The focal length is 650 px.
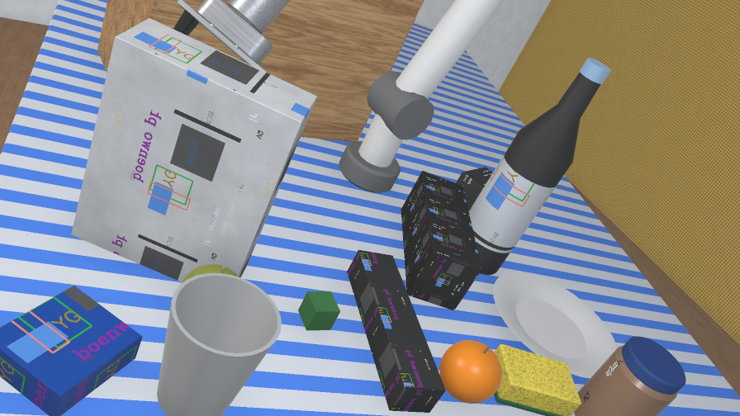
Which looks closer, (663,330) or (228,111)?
(228,111)

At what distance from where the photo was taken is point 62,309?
509 millimetres

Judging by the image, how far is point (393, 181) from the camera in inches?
36.32

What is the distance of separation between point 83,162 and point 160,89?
0.776 ft

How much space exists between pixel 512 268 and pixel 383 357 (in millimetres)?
340

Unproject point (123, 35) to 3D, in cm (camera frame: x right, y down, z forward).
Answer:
(-19.7, -13.8, 51.6)

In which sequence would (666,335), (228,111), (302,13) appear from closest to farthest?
(228,111) < (302,13) < (666,335)

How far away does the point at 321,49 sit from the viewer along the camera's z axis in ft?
2.87

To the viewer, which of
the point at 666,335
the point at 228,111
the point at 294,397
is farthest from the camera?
the point at 666,335

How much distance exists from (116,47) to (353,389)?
36.4 cm

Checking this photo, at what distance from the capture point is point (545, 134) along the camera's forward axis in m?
0.77

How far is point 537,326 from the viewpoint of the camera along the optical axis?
81.1 centimetres

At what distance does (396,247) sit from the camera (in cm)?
83.1

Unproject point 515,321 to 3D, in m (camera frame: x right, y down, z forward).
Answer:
(0.178, 0.139, 0.791)

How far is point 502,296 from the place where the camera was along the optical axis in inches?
32.15

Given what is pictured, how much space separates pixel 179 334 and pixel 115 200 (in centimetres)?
19.4

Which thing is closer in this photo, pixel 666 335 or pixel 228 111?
pixel 228 111

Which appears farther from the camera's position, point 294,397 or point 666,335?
point 666,335

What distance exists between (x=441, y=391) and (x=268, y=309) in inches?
7.80

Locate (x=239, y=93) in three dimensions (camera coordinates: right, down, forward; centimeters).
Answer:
(-10.5, -9.2, 52.0)

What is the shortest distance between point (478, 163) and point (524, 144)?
0.38 metres

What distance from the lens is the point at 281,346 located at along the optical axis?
2.012 ft

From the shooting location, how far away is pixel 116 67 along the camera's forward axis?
1.715 ft
